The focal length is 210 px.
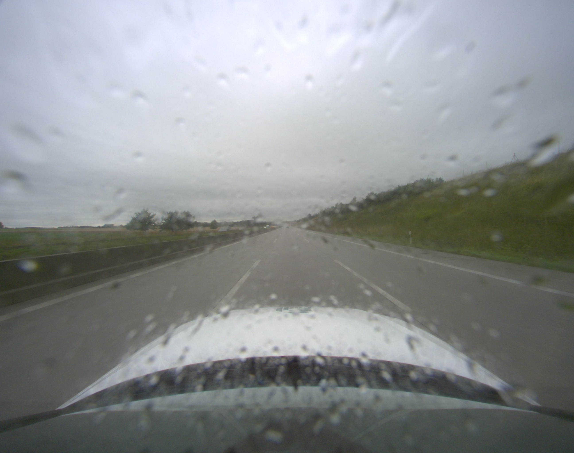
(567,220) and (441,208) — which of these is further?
(441,208)

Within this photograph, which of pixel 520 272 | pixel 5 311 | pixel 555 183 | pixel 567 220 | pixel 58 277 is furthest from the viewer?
pixel 555 183

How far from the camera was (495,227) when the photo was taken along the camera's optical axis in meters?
15.2

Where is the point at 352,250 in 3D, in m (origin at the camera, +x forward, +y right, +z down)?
(13.09, 3.74, 1.53)

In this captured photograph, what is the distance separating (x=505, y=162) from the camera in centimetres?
2907

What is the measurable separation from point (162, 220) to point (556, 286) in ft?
263

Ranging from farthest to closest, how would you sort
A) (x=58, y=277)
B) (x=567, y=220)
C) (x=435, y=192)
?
(x=435, y=192)
(x=567, y=220)
(x=58, y=277)

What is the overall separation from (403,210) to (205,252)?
32.5 metres

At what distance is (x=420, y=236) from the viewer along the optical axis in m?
20.3

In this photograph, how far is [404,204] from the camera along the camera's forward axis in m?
39.5

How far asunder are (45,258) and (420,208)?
36.1 meters

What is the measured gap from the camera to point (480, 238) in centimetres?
1424

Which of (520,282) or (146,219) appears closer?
(520,282)

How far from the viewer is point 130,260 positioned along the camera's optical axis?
7.91 meters

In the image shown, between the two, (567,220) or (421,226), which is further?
(421,226)

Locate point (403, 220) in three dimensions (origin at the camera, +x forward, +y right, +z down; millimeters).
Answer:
(29421, 15431, -654)

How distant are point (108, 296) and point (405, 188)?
54.2 meters

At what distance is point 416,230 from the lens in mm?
22666

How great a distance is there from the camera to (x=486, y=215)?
1684cm

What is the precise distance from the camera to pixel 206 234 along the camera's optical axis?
1896 cm

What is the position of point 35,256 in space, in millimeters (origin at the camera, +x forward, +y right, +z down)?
(5180, -6158, 756)

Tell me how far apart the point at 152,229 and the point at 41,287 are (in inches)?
2456

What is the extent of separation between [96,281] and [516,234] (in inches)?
808
